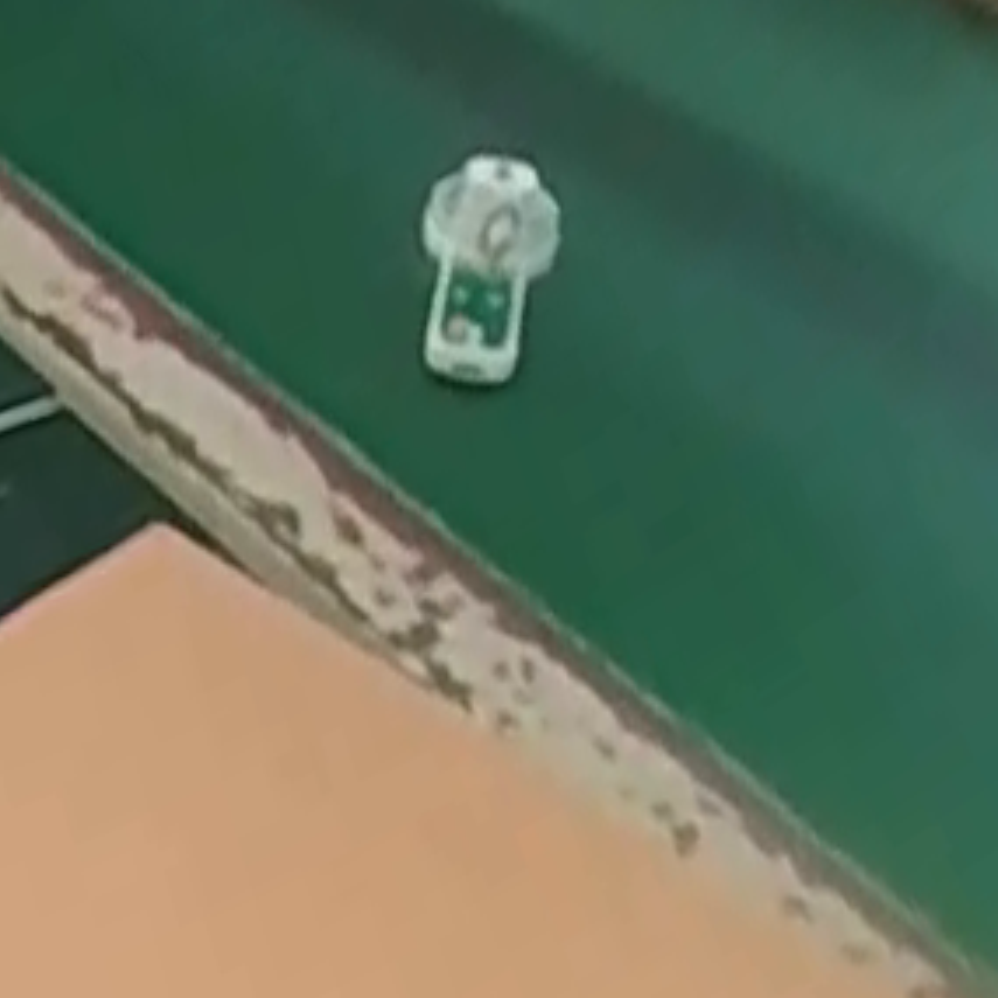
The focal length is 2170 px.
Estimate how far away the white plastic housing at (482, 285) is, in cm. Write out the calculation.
Opposite edges: (491, 153), (491, 387)
Actual size ≈ 6.8 cm
Size in the image = 387 - 153 = 234 px
Distance from the camera = focal length · actual size / size in the image = 2170 · 6.8 / 234 = 63.1 cm
